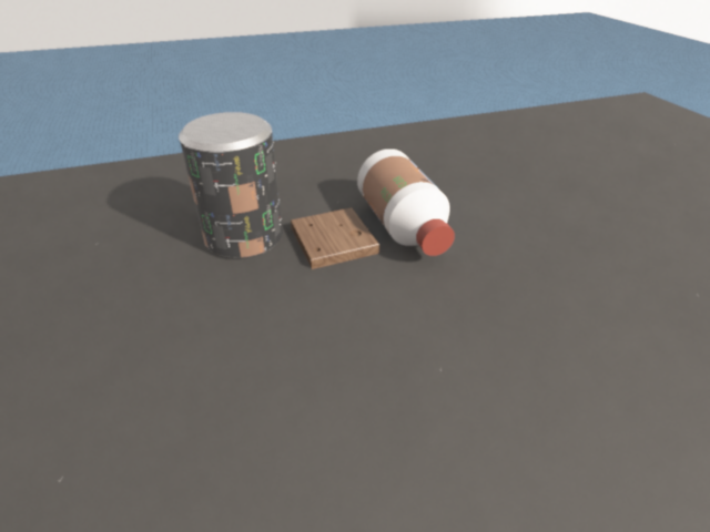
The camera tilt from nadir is 51 deg.
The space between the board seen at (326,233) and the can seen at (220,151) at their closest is 9 millimetres.
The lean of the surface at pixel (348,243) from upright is 89 deg.
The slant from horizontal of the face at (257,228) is 90 deg.
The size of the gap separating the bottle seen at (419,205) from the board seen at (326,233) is 14 millimetres.
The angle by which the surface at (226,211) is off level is 90 deg.
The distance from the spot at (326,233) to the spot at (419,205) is 93 millimetres.
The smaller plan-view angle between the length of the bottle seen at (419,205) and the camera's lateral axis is 71 deg.
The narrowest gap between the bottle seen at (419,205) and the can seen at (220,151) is 85 millimetres.
